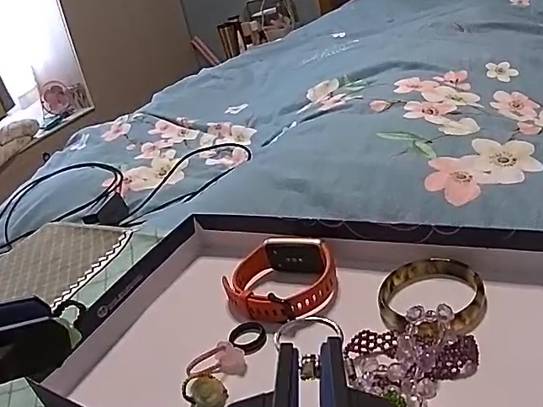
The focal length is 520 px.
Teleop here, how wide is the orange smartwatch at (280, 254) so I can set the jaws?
My estimate is 71mm.
